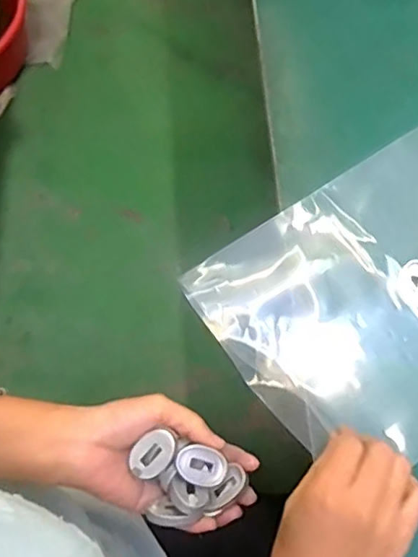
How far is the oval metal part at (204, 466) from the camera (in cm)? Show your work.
Edges: (174, 465), (228, 465)
Real size ~ 3.8 cm
Size in pixels = 228 - 174 = 54 px
Focal length ~ 570 px
Distance = focal length * real size / size in pixels = 570 * 3.8 / 54 = 40.1 cm
